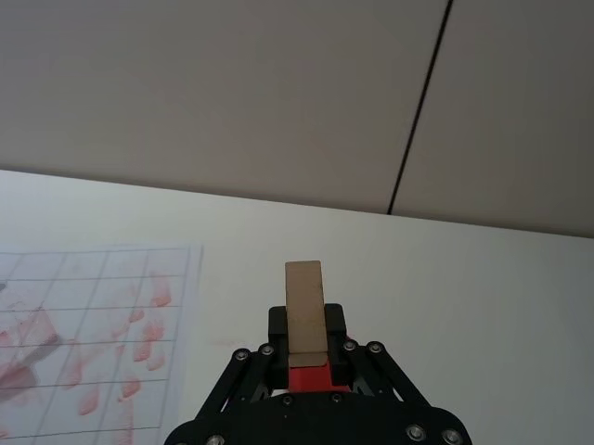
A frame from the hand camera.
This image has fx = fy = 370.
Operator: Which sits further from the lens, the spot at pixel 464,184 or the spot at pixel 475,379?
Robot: spot at pixel 464,184
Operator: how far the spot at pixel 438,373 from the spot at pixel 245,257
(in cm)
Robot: 19.3
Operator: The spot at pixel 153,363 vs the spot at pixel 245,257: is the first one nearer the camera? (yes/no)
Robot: yes
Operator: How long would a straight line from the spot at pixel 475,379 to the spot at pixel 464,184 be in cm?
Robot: 18.3
